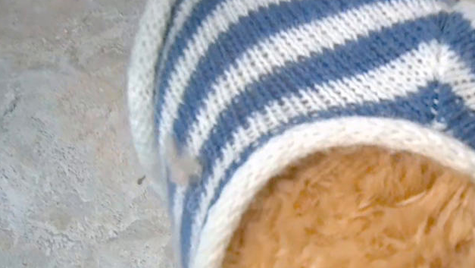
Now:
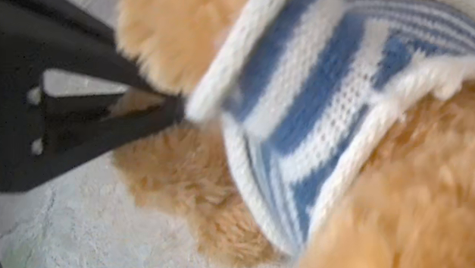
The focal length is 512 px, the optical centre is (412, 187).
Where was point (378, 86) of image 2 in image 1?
moved
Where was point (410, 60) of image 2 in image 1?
moved
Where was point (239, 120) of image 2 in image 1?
moved
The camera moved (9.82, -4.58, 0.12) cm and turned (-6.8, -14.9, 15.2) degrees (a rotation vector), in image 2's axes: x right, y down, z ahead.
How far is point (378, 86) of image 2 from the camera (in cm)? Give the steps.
Match in image 1: it moved, so can't triangulate
Depth ≈ 12.4 cm
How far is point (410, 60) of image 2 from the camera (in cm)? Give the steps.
Match in image 1: it moved, so can't triangulate
Depth ≈ 12.8 cm
